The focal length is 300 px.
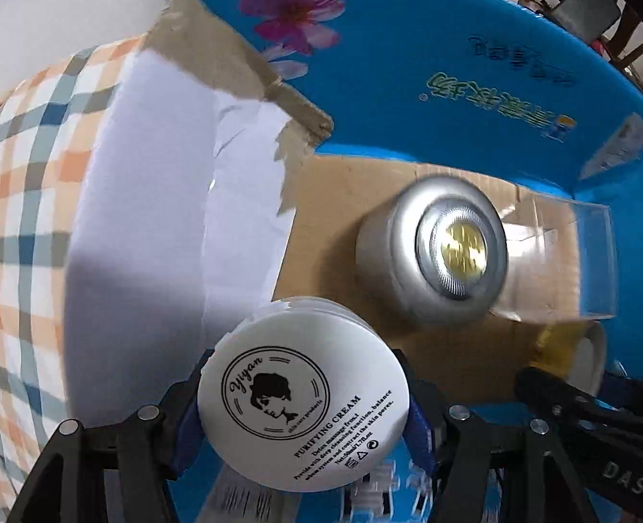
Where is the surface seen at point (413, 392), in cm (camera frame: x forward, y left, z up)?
(8.4, -3.0, -4.1)

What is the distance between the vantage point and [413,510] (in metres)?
0.090

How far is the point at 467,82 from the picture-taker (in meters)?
0.119

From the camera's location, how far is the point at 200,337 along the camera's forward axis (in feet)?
0.452

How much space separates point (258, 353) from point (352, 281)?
110mm

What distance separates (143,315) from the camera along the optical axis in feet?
0.328

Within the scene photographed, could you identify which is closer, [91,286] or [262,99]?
[91,286]

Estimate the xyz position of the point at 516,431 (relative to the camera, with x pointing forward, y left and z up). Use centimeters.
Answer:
(6.4, -6.1, -5.0)

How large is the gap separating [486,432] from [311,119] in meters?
0.163

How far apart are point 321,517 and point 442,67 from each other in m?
0.212

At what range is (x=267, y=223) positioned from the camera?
0.537ft

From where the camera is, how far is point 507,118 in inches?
5.27

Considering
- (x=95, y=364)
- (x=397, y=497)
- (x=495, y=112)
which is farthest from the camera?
(x=495, y=112)

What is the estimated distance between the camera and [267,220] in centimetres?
16.3

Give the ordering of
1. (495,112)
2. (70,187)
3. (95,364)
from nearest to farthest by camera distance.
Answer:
1. (95,364)
2. (495,112)
3. (70,187)

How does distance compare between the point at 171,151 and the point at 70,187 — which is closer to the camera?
the point at 171,151

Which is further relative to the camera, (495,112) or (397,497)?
(495,112)

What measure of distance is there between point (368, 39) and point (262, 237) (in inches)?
4.70

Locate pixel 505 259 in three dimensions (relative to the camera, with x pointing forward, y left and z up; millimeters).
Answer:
(125, -91, 2)

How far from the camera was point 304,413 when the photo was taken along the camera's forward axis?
0.255 ft

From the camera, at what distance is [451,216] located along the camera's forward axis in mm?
120

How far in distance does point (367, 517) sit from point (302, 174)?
0.605ft

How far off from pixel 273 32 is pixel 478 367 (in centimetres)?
22.8
